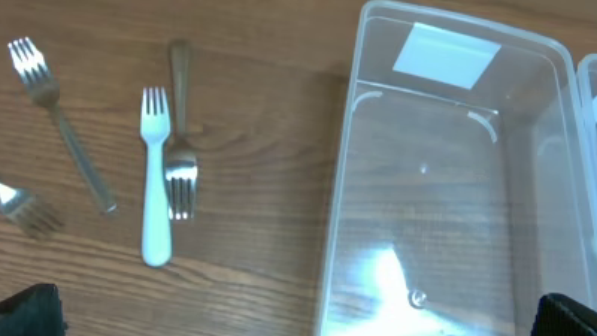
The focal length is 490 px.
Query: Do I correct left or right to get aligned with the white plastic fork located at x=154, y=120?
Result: Left.
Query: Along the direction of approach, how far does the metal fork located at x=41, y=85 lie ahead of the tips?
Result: Approximately 33.6 centimeters.
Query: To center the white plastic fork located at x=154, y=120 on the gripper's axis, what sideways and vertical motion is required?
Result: Left: 12.9 centimeters, then down: 10.1 centimeters.
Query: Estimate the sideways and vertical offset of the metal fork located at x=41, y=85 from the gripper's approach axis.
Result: Left: 23.2 centimeters, then down: 7.5 centimeters.
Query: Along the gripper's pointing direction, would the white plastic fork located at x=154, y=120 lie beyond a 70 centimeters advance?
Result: No.
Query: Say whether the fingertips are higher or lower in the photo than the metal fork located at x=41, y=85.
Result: Lower.
